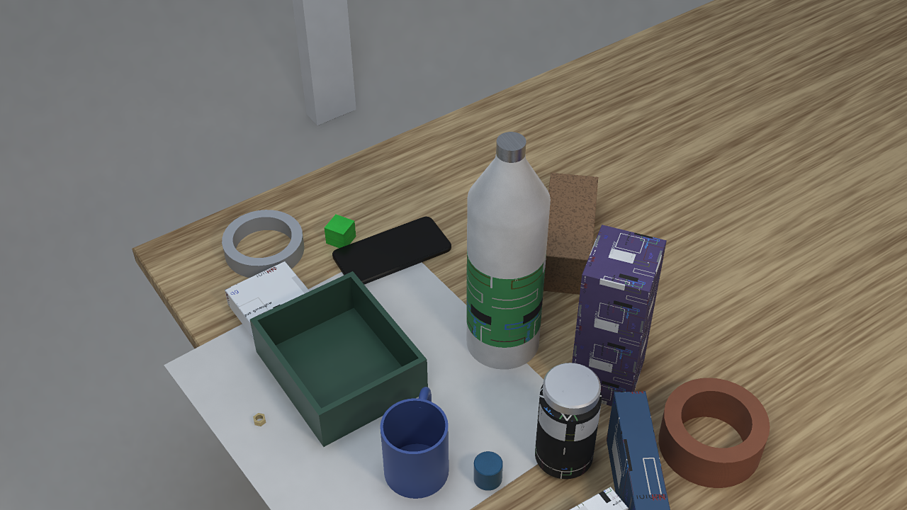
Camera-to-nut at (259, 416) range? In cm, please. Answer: 125 centimeters.
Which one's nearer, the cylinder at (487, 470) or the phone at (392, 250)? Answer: The cylinder.
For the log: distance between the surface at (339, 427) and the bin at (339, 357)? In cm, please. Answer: 12 centimeters.
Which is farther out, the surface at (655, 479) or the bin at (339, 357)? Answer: The bin at (339, 357).
